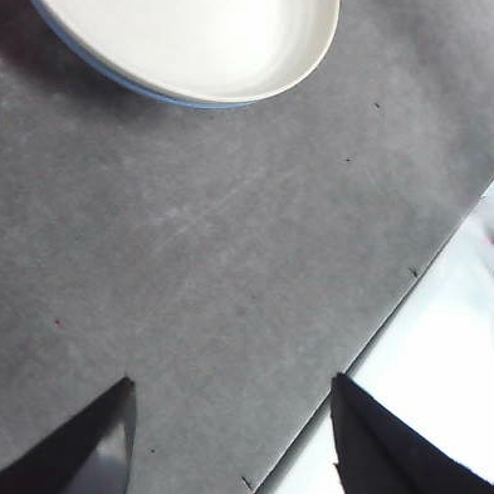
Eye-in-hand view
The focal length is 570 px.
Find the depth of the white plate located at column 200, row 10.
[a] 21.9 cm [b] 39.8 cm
b
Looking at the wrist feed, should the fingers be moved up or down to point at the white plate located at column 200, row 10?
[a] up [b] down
a
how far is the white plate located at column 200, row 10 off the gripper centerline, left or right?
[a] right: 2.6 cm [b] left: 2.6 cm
b
